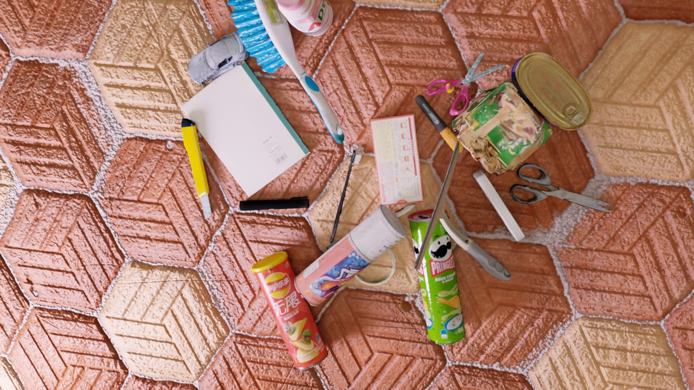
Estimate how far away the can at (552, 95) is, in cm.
81.5
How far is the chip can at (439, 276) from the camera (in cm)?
88.9
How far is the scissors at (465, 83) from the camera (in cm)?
82.1
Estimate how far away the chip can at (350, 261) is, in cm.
88.8
